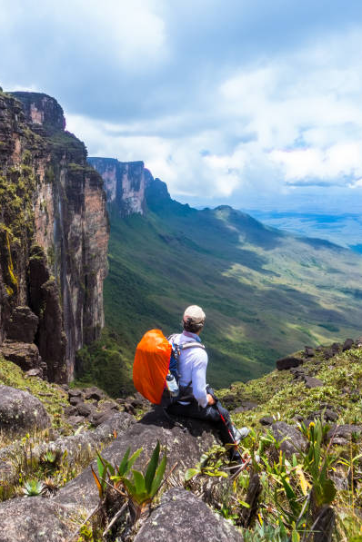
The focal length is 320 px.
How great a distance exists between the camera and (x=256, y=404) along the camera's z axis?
17.7m

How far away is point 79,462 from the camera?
5601 mm

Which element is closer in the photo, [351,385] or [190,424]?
[190,424]

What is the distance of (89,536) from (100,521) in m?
0.17

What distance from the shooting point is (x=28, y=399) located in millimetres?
8284

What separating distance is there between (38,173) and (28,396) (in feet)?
94.3

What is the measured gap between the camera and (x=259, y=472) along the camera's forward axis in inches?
173

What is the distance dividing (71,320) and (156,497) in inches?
1961

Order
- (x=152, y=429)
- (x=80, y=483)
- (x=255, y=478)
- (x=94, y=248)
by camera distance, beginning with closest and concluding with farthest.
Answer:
1. (x=255, y=478)
2. (x=80, y=483)
3. (x=152, y=429)
4. (x=94, y=248)

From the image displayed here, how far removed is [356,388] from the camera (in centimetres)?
1185

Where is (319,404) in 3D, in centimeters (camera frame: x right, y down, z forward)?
(478, 462, 1100)

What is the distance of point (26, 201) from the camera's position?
26.0m

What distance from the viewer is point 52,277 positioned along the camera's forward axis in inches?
1027

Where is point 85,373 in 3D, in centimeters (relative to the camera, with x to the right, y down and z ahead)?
(-1612, 1727, 5352)

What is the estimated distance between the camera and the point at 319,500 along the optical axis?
3220 millimetres

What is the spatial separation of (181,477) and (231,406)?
49.1 feet

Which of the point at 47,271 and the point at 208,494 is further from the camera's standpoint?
the point at 47,271

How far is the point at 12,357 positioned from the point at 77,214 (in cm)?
3971

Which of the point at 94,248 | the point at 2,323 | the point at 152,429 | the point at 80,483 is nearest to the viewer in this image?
the point at 80,483

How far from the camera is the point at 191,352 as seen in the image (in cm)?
530

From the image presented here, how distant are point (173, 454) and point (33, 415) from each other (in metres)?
4.79

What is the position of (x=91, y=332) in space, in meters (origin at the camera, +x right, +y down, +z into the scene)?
(-17.21, 11.89, 61.17)

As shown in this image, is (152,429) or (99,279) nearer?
(152,429)
